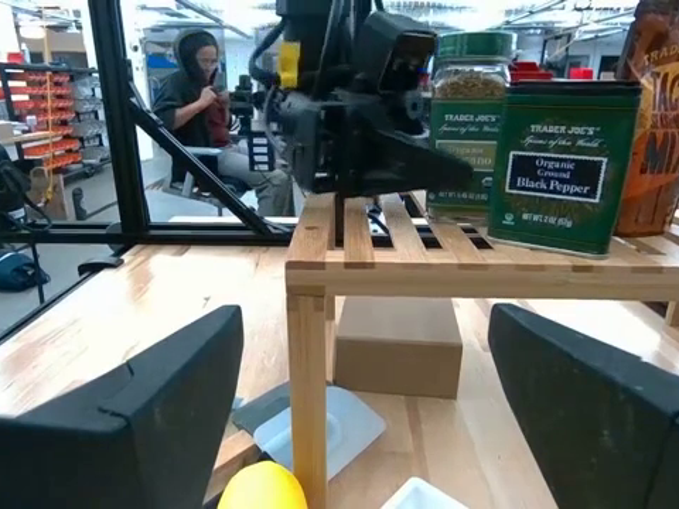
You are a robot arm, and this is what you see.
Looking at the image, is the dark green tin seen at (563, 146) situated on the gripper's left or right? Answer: right
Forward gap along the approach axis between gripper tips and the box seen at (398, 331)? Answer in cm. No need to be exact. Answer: 25 centimeters
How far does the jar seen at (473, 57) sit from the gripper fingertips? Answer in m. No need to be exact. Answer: 0.18 meters
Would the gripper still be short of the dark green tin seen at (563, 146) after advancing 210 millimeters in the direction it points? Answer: no
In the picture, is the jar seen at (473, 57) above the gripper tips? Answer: yes
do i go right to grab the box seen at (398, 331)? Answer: yes
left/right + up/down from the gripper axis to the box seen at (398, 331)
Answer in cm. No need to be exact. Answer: 5 centimeters to the right, 14 centimeters down
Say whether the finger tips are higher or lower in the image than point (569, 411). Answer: higher
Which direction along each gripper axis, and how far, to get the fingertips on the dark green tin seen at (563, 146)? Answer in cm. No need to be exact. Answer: 10 centimeters to the right, 3 centimeters up, 13 centimeters forward
